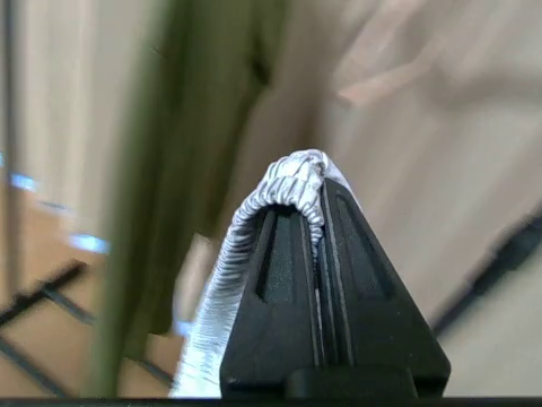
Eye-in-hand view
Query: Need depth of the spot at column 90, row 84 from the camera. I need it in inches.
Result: ~30.6 in
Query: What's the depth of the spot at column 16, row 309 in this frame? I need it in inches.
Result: ~34.1 in
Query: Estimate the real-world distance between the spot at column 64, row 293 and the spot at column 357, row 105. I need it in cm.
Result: ~84.1 cm
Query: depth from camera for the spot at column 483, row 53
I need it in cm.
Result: ~51.9 cm
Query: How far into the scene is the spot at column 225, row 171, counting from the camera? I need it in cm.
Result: ~55.6 cm
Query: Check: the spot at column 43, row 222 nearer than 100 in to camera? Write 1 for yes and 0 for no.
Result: 1
